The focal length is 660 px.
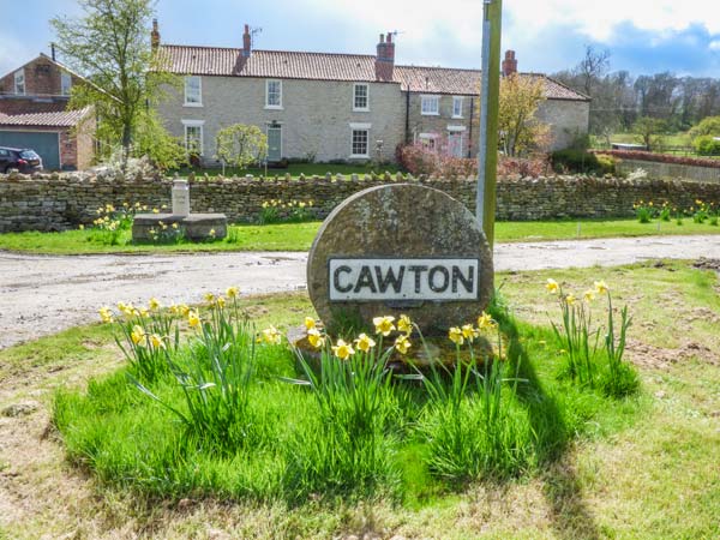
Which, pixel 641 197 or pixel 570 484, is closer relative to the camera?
pixel 570 484

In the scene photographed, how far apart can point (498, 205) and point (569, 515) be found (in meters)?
18.2

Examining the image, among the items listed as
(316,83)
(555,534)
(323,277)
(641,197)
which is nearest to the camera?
(555,534)

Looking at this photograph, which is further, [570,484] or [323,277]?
[323,277]

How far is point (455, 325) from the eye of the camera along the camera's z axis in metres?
5.43

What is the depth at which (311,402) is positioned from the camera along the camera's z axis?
4035 mm

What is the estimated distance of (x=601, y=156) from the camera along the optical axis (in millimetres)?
43031

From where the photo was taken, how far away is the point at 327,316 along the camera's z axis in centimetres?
520

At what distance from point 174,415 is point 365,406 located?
3.87ft

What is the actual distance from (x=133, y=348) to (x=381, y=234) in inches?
78.9

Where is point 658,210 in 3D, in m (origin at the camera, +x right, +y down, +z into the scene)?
(10.26, -2.04, 22.88)

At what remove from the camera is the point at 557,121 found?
46.1 m

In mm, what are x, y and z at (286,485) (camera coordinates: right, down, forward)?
(-377, 1101, 3400)

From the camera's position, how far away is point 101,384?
455cm

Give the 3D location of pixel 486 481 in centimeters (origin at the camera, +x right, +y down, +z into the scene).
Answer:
(68, 114, 357)

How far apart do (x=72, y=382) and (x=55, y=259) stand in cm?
817

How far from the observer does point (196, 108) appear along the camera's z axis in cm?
4044

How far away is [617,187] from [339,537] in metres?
21.9

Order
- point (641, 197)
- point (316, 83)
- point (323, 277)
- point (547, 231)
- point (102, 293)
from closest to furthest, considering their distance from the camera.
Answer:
1. point (323, 277)
2. point (102, 293)
3. point (547, 231)
4. point (641, 197)
5. point (316, 83)

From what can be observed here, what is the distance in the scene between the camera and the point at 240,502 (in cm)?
332

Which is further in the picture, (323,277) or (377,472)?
(323,277)

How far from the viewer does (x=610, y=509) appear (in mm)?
3318

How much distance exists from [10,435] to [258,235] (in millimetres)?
11835
